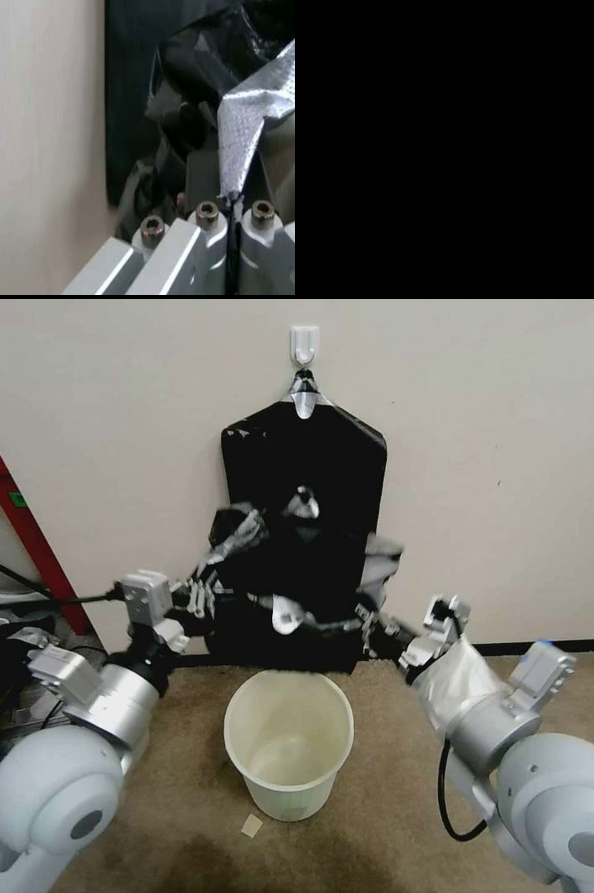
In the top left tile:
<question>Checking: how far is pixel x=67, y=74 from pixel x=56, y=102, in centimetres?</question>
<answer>3.4</answer>
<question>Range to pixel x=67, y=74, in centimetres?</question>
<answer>38.4</answer>
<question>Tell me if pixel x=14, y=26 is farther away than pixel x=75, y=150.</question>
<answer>Nope.</answer>
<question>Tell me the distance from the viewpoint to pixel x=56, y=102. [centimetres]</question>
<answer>39.4</answer>
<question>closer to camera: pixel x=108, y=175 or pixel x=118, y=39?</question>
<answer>pixel x=118, y=39</answer>
